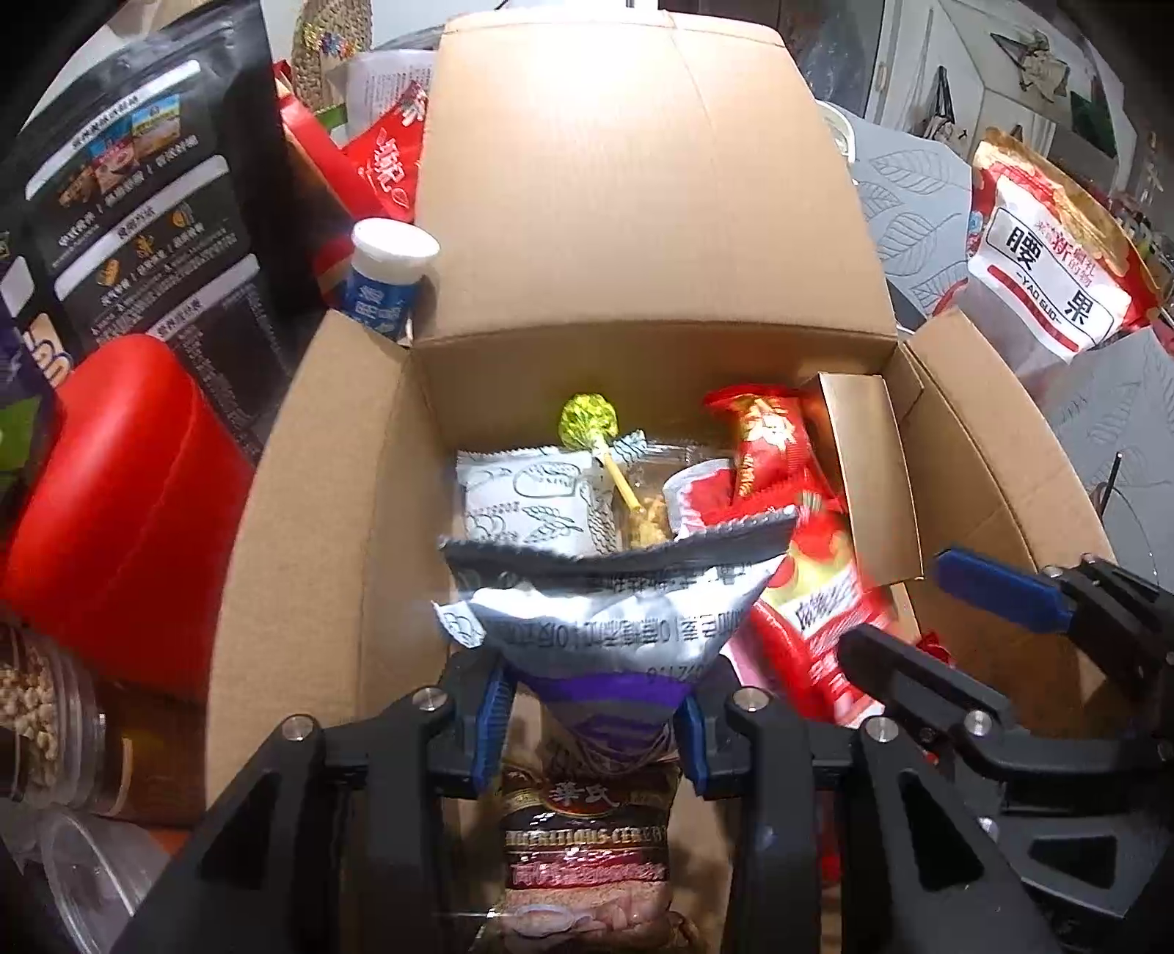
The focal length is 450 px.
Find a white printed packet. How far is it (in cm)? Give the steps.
Pixel: (525, 503)
Edges: (464, 508), (611, 498)
Size in pixels = sqrt((611 - 464)**2 + (508 - 498)**2) = 147 px
True size ~ 5.8 cm
Depth = focal length * true size / size in pixels = 450 * 5.8 / 147 = 17.8 cm
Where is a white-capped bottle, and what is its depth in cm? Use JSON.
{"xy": [389, 272], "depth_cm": 13.3}
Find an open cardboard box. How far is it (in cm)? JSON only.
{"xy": [331, 514], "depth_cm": 10.6}
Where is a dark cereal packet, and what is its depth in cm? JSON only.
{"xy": [588, 845], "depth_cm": 10.3}
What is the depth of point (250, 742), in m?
0.06
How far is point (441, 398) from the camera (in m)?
0.18
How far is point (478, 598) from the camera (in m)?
0.07
